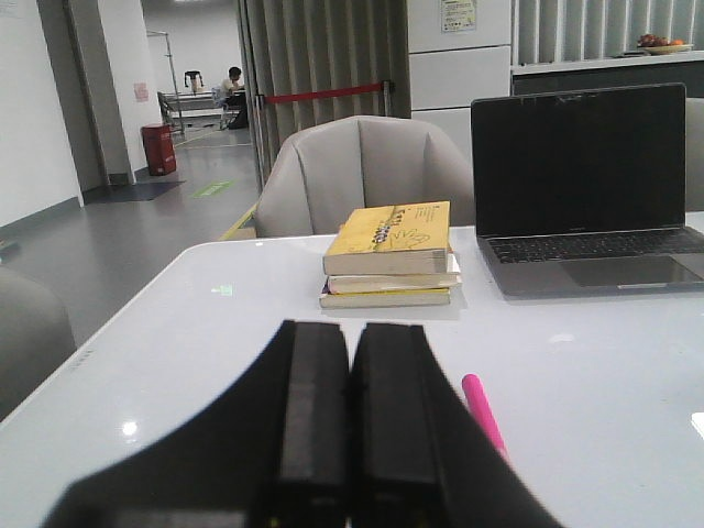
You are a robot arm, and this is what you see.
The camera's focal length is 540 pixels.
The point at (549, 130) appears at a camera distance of 78.7 cm.
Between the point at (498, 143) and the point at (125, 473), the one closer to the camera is the point at (125, 473).
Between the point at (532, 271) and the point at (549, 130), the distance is 23.6 cm.
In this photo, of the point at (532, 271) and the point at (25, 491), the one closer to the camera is the point at (25, 491).
